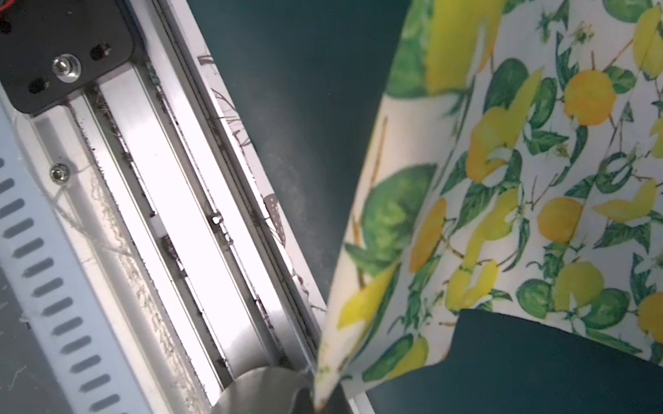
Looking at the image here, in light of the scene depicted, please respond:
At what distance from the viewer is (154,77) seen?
0.201 m

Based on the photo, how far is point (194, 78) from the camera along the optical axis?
0.202 metres

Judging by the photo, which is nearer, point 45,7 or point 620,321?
point 45,7

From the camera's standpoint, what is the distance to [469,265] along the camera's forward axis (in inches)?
8.05

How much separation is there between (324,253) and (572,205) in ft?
0.405

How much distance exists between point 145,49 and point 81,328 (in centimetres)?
14.3

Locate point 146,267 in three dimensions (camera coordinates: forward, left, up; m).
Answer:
(0.212, 0.099, -0.030)

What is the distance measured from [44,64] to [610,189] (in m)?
0.285

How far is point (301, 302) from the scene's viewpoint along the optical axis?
0.712 ft

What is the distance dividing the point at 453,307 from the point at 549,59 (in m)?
0.120

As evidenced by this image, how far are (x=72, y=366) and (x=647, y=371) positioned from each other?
0.303 m

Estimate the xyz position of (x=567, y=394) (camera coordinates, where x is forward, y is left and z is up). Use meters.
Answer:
(0.226, -0.121, -0.090)

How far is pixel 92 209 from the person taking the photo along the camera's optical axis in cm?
20.8

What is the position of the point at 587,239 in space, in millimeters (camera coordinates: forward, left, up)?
(212, -125, -14)

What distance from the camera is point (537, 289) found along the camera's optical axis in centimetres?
21.4

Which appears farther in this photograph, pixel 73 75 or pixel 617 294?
pixel 617 294

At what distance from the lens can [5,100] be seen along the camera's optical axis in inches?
7.84

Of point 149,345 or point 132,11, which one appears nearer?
point 132,11

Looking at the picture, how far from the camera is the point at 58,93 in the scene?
19.3 centimetres

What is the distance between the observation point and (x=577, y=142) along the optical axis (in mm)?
206
